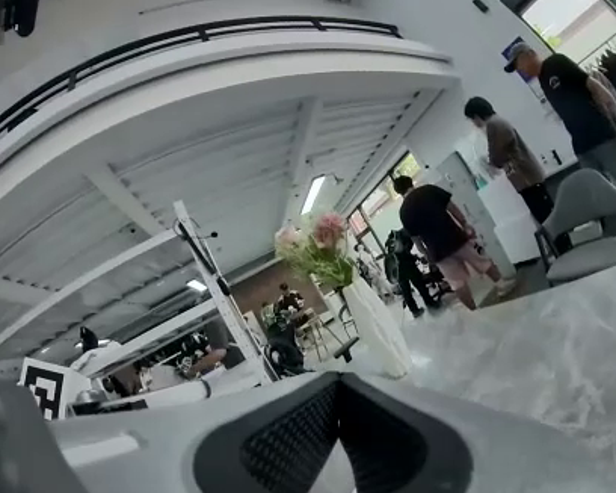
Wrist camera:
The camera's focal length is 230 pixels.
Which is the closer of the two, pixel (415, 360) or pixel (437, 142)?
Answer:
pixel (415, 360)
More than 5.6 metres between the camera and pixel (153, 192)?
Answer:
No.
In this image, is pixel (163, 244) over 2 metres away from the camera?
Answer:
No.
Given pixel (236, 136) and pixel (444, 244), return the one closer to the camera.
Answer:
pixel (444, 244)
